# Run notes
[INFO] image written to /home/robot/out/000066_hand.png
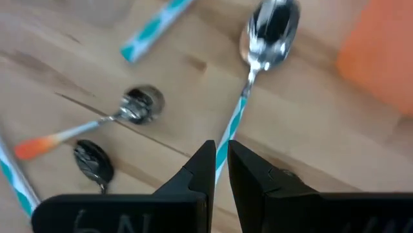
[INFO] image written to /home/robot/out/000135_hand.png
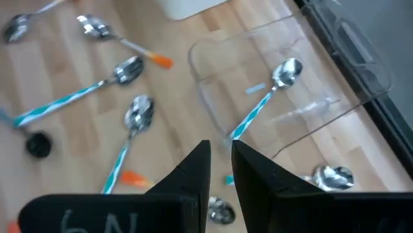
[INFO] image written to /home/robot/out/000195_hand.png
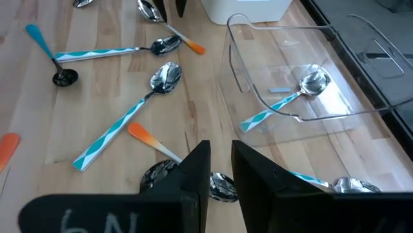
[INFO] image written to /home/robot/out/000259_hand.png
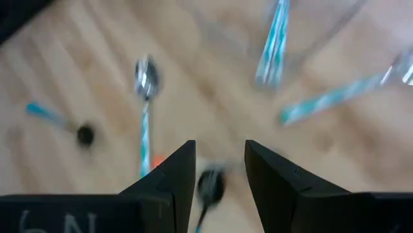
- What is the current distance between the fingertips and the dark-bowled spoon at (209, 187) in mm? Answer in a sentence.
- The distance separating the dark-bowled spoon at (209, 187) from the fingertips is 163 millimeters.
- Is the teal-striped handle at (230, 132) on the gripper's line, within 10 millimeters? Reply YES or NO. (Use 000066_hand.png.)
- NO
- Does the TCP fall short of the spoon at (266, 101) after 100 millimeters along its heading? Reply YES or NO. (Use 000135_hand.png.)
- YES
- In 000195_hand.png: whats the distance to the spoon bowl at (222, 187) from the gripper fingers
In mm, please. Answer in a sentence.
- The spoon bowl at (222, 187) is located 152 millimeters from the end effector's fingertips.
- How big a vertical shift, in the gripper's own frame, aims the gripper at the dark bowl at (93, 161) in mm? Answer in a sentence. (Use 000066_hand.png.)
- In the gripper's own frame, the dark bowl at (93, 161)'s up/down displacement from the approach line is 52 millimeters down.
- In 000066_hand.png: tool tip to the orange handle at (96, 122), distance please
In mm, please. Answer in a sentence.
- The straight-line distance between the gripper tips and the orange handle at (96, 122) is 149 millimeters.
